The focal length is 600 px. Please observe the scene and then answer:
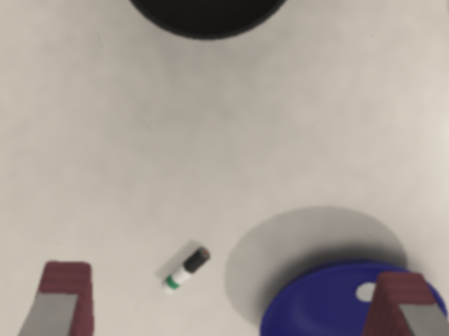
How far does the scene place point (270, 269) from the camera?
0.44 meters

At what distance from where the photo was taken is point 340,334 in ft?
1.55

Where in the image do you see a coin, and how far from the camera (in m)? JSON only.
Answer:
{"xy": [365, 290], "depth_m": 0.443}

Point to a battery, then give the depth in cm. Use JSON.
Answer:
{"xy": [186, 270], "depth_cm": 42.2}

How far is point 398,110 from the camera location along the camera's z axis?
0.36 metres

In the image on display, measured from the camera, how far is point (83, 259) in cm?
42.7

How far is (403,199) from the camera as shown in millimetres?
404

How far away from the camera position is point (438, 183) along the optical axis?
397mm

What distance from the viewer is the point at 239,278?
17.40 inches
